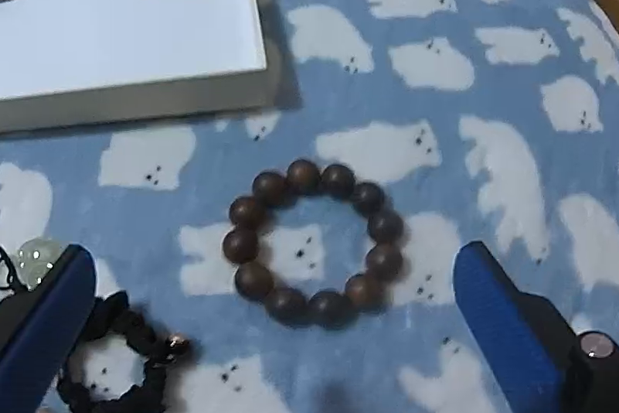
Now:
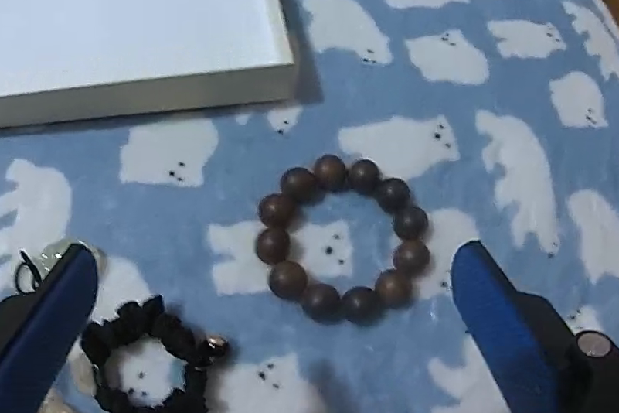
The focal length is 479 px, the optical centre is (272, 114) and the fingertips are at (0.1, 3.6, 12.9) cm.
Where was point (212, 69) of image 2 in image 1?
[190, 75]
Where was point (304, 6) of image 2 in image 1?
[288, 19]
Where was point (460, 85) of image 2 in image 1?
[444, 91]
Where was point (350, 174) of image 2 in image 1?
[323, 178]
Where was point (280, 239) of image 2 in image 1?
[248, 240]
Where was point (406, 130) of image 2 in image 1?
[385, 135]
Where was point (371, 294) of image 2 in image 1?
[340, 298]
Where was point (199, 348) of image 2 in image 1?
[159, 345]
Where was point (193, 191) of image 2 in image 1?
[168, 194]
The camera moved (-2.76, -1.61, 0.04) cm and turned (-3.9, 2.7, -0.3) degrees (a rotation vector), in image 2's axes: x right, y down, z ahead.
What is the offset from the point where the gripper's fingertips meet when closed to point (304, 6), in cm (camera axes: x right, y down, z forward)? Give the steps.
In image 1: (288, 19)
Lens distortion: small
Corrected for the turn = (288, 19) rotated by (3.9, -2.7, 0.3) degrees = (266, -15)
Disparity in x = 266 - 304 = -38 px
Pixels from centre = 266 - 272 = -6 px
Depth = (focal length · move right - pixels from centre · move ahead) / disparity = (479 · (-2.76) - (-6) · 0.04) / (-38) = (-1322.04 - (-0.24)) / (-38) = -1321.8 / (-38) = 34.8 cm
Right of the camera = (x - centre x) · depth / focal length = (304 - 272) · 34.8 / 479 = 2.3 cm
Down from the camera = (y - centre y) · depth / focal length = (6 - 114) · 34.8 / 479 = -7.8 cm
Offset = (right, down, depth) - fingertips = (2.3, -7.8, 34.8) - (0.1, 3.6, 12.9) = (2.2, -11.4, 21.9) cm
Would the fingertips close on that exact spot? no
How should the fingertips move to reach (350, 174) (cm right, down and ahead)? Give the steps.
In image 1: (323, 178)
Lens distortion: small
Corrected for the turn = (323, 178) rotated by (3.9, -2.7, 0.3) degrees = (300, 145)
Disparity in x = 300 - 350 = -50 px
Pixels from centre = 300 - 272 = 28 px
Depth = (focal length · move right - pixels from centre · move ahead) / disparity = (479 · (-2.76) - 28 · 0.04) / (-50) = (-1322.04 - 1.12) / (-50) = -1323.16 / (-50) = 26.5 cm
Right of the camera = (x - centre x) · depth / focal length = (350 - 272) · 26.5 / 479 = 4.3 cm
Down from the camera = (y - centre y) · depth / focal length = (174 - 114) · 26.5 / 479 = 3.3 cm
Offset = (right, down, depth) - fingertips = (4.3, 3.3, 26.5) - (0.1, 3.6, 12.9) = (4.2, -0.3, 13.6) cm
Would the fingertips close on that exact spot? no
